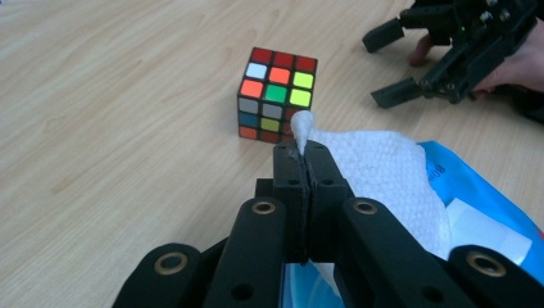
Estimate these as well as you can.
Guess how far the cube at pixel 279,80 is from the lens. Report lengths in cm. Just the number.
22
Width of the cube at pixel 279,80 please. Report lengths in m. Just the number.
0.05
